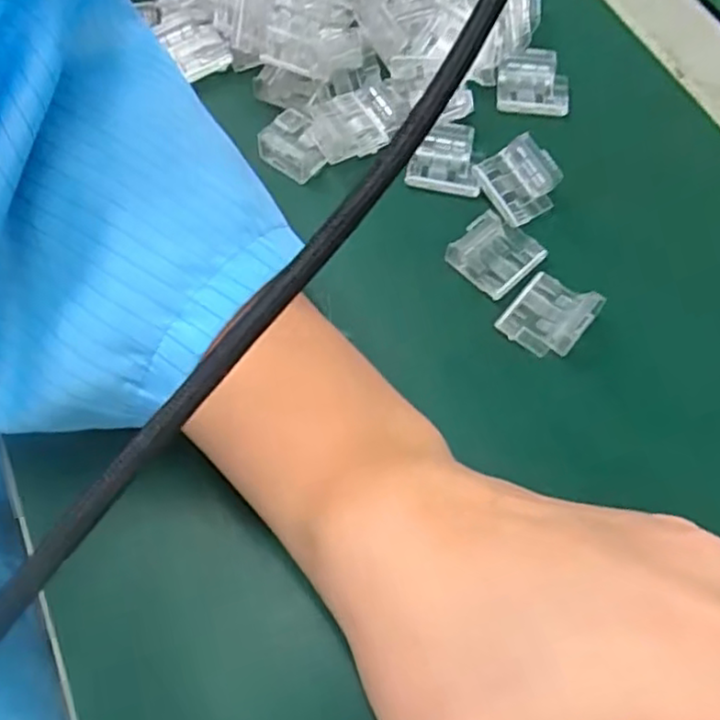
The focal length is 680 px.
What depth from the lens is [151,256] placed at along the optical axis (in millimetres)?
173

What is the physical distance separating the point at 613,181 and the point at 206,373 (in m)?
0.206

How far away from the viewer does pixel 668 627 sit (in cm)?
11.9

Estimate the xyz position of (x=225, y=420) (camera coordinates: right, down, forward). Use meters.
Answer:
(-0.033, 0.015, 0.169)

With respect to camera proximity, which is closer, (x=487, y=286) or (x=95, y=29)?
(x=95, y=29)

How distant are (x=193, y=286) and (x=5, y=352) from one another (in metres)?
0.061

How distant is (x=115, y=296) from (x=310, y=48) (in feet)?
0.499

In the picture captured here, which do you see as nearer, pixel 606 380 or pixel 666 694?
pixel 666 694

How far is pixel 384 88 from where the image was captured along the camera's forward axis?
27.4 centimetres

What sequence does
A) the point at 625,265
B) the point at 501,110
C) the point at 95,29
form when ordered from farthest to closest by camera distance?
the point at 501,110, the point at 625,265, the point at 95,29

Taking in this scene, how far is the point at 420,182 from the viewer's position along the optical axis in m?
0.262

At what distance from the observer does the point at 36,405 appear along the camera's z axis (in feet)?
0.589

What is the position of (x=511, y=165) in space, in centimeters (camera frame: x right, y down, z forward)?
(5.8, -7.4, 26.1)

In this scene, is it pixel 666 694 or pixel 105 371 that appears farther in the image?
pixel 105 371

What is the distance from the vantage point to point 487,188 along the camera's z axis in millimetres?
256

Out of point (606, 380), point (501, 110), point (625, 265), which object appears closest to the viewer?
point (606, 380)

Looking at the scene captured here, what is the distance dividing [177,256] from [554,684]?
127 millimetres

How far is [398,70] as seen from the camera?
0.894 ft

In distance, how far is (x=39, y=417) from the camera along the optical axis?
0.595 feet

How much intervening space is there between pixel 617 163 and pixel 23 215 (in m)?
0.220

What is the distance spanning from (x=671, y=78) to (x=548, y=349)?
152mm

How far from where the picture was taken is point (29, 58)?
0.164 meters

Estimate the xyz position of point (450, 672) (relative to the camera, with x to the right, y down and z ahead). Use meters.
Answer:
(0.017, 0.059, 0.129)
